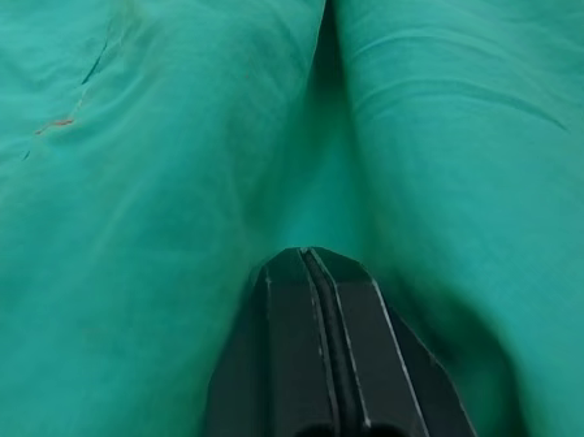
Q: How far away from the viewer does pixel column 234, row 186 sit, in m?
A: 0.082
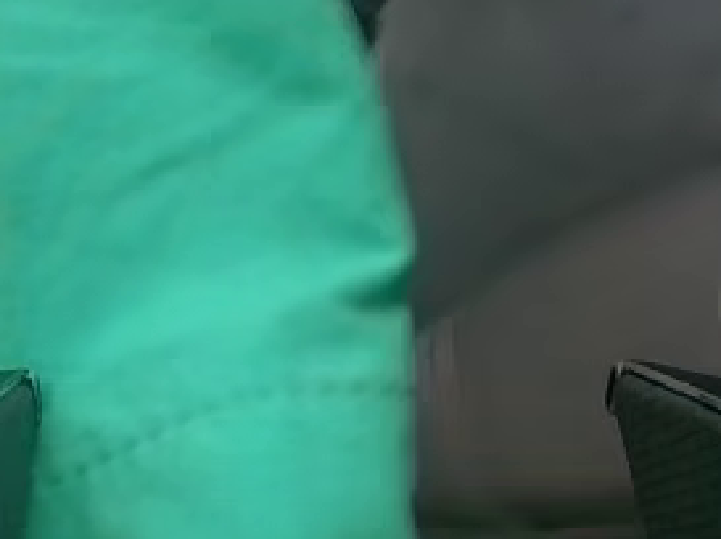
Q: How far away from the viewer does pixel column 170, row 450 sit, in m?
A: 0.097
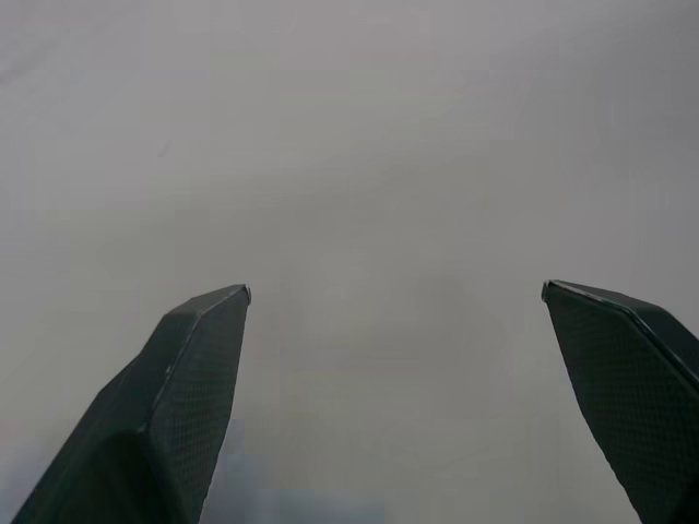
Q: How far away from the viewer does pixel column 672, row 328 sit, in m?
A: 0.067
